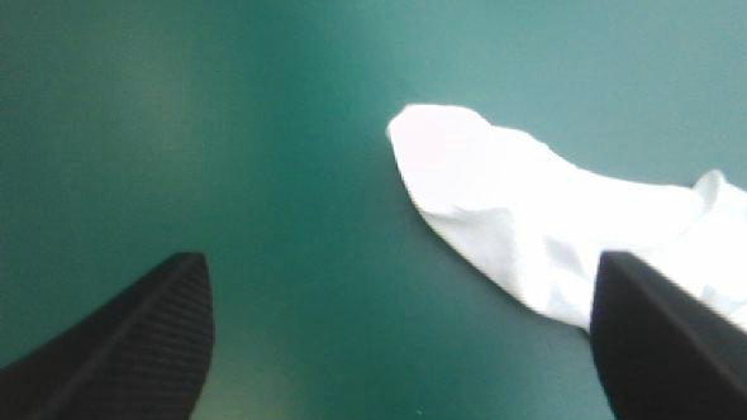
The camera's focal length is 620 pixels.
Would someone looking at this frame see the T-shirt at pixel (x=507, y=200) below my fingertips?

No.

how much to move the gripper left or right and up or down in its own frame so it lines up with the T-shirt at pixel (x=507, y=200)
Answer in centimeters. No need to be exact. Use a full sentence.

It's 6 cm right and 8 cm down in the gripper's frame.

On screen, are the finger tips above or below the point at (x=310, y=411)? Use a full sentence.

The finger tips appear above the point at (x=310, y=411) in the picture.

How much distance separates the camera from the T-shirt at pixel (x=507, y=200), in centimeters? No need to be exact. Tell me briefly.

The depth is 34 cm.

